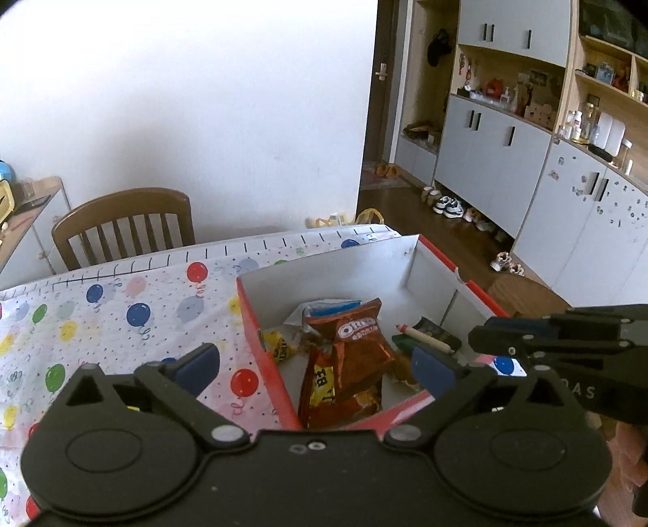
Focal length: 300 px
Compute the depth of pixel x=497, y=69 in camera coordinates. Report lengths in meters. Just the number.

1.61

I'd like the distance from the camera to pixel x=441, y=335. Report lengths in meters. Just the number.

0.37

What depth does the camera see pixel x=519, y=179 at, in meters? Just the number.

1.55

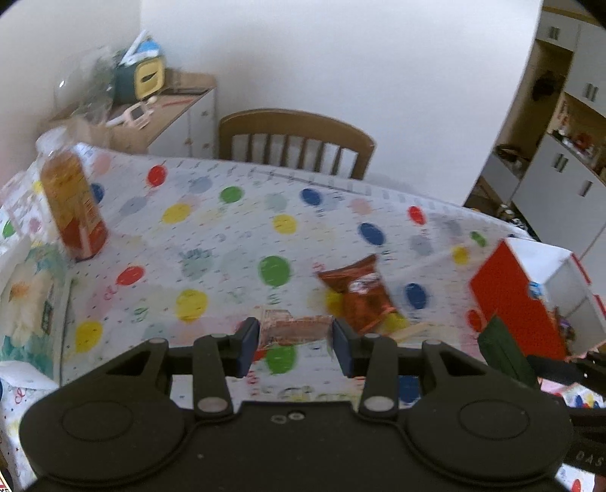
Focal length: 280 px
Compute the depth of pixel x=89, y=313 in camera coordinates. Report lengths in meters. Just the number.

0.26

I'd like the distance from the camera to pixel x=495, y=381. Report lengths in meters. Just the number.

0.06

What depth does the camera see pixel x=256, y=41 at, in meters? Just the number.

0.79

